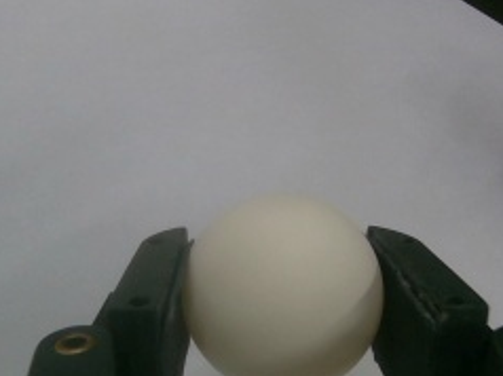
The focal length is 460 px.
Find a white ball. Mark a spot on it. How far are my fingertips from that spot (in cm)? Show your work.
Where the fingertips would meet: pixel (271, 267), depth ≈ 11.4 cm
White ball: pixel (284, 275), depth ≈ 7.1 cm
Forward = object depth - fingertip depth = 7.1 - 11.4 = -4.3 cm
Right of the fingertips ≈ -0.2 cm
Down from the fingertips ≈ -0.1 cm
Distance = √(forward² + right² + down²) = √((-4.3)² + (-0.2)² + (-0.1)²) = 4.3 cm
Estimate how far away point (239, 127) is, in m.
0.249
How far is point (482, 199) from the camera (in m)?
0.274
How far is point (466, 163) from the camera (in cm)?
28.9
